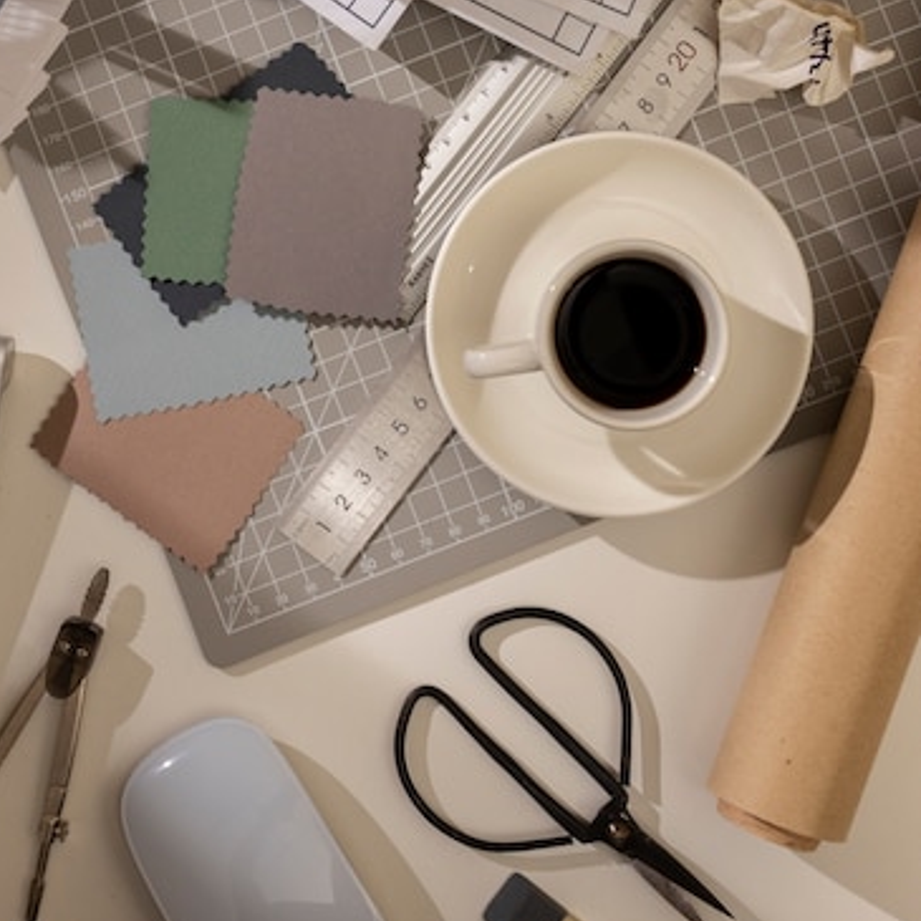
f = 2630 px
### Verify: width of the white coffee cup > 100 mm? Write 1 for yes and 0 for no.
0

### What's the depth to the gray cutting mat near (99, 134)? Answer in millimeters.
Approx. 834 mm.

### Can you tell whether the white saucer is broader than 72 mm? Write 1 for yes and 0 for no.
1

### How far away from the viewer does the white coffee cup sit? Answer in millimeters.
Approx. 776 mm.

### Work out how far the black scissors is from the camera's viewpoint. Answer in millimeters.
Approx. 817 mm.

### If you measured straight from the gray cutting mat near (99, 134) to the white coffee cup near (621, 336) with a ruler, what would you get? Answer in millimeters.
Approx. 181 mm.

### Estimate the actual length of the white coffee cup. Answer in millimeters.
Approx. 77 mm.

